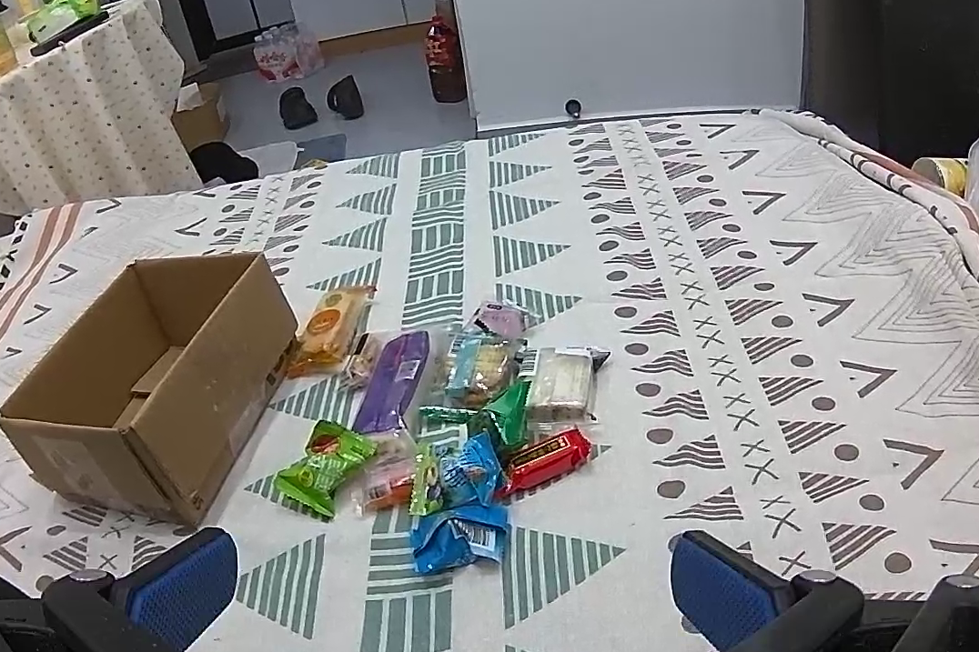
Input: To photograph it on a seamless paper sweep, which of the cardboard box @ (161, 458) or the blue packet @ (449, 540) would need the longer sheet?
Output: the cardboard box
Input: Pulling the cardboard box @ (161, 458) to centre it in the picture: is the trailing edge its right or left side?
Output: left
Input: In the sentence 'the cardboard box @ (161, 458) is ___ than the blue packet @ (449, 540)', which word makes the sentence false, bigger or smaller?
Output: smaller
